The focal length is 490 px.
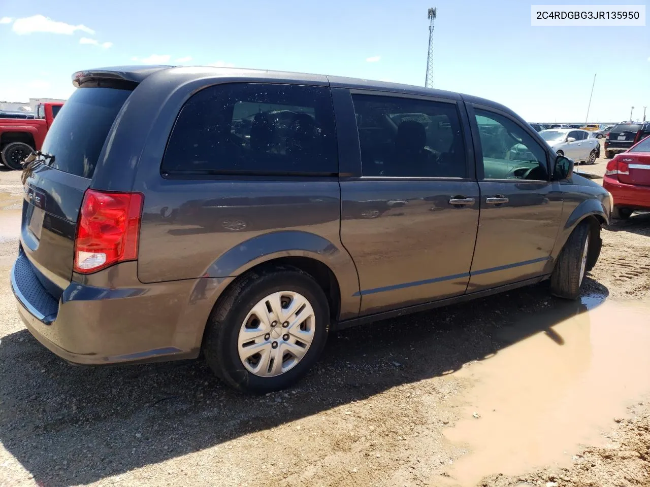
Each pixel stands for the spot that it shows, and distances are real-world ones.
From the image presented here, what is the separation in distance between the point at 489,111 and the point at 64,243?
3222 millimetres

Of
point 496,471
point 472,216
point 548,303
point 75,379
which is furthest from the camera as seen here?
point 548,303

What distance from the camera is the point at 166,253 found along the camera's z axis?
2.46m

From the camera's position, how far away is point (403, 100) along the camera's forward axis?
3.46m

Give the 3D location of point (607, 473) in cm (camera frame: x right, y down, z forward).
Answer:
(142, 116, 249)

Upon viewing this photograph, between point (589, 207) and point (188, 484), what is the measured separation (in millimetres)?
4144

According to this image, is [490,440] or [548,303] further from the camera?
[548,303]

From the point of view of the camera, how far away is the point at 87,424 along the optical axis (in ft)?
8.75

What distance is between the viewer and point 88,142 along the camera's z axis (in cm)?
268

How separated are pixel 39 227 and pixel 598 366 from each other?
3.86 meters

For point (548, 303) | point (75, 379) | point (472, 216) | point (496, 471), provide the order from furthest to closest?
point (548, 303)
point (472, 216)
point (75, 379)
point (496, 471)

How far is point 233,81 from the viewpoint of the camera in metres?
2.75

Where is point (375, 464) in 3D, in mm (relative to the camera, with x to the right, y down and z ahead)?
(254, 1113, 2482)

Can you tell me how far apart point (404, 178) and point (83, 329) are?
7.00ft

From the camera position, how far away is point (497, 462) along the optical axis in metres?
2.57

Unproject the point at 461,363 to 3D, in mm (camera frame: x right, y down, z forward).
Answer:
(991, 870, 3580)

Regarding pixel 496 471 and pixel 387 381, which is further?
pixel 387 381

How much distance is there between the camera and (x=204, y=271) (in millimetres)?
2586

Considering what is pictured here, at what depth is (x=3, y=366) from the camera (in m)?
3.20

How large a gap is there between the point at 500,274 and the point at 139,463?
2.98m

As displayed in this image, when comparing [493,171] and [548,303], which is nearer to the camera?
[493,171]

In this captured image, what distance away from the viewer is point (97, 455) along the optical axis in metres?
2.44

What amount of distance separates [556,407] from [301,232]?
194 centimetres
